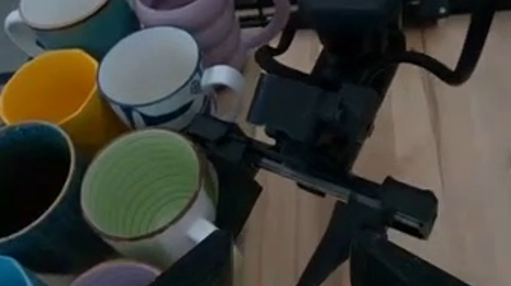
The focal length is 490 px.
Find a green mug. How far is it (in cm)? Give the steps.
Position in the image: (149, 189)
Endpoints: (100, 236), (202, 155)
Apparent size = √((202 − 100)² + (236 − 155)²) = 130 px
Actual size ≈ 8.4 cm
Distance = focal length × actual size ÷ apparent size = 490 × 8.4 ÷ 130 = 31.7 cm
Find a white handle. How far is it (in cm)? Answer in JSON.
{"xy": [17, 29], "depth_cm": 45.0}
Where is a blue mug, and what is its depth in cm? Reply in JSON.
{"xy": [75, 14], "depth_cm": 40.6}
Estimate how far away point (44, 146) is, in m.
0.372
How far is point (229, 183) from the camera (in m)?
0.360
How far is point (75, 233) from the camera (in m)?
0.337
